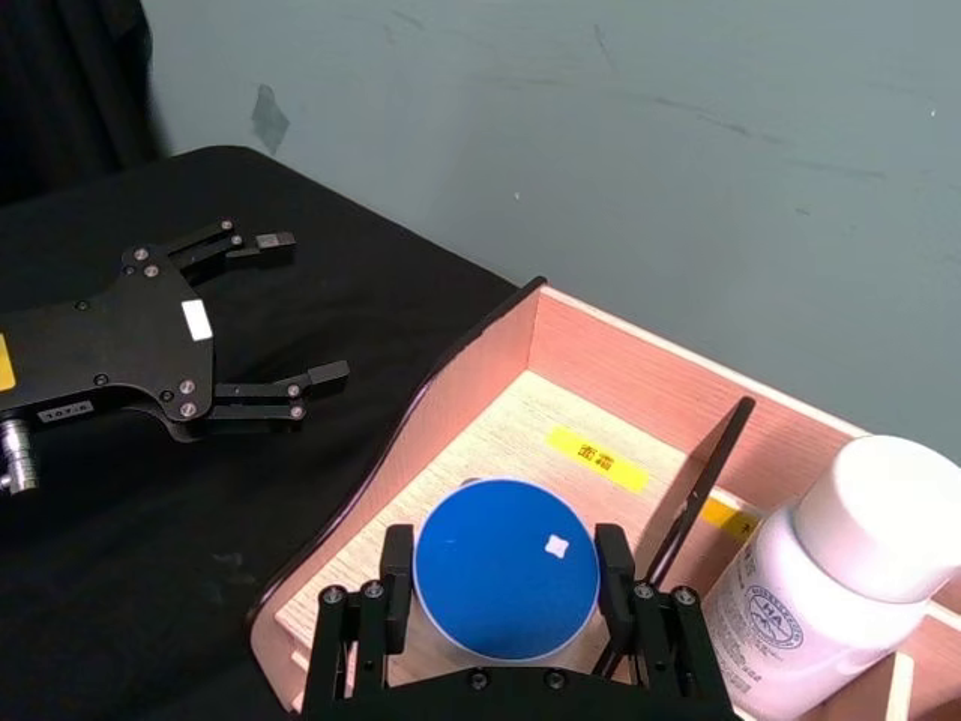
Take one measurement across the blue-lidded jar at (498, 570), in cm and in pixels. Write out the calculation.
True span ~ 4.7 cm
Edge pixels: (415, 570), (598, 570)
Apparent span = 598 - 415 = 183 px
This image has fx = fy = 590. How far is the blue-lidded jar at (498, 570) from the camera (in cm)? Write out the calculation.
Depth = focal length * true span / apparent span = 590 * 4.7 / 183 = 15.2 cm
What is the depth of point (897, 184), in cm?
31.2
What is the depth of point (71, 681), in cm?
26.9
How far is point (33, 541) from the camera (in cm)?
31.9
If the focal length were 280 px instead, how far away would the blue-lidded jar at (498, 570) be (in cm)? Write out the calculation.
Depth = focal length * true span / apparent span = 280 * 4.7 / 183 = 7.2 cm
